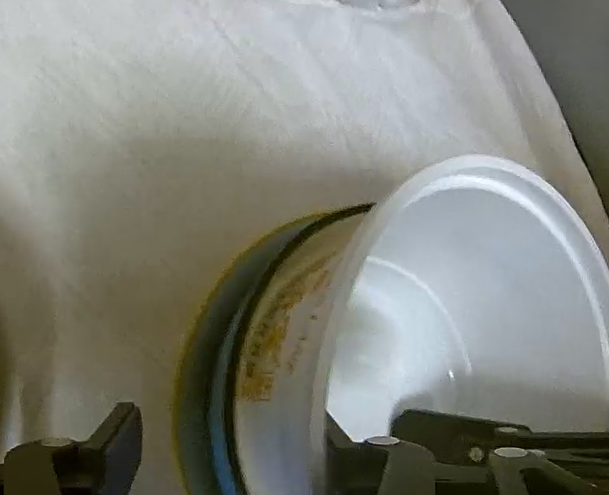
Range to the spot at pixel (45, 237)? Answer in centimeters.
Approximately 23.2 cm.
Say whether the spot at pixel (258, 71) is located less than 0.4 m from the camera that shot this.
Yes.
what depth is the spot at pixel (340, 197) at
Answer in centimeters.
Approximately 30.6 cm.
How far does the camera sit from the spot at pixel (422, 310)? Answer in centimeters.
Approximately 19.0 cm.
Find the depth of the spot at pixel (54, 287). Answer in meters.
Approximately 0.226 m.
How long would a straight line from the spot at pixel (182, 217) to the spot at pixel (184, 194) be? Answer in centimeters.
Approximately 1.2 cm.
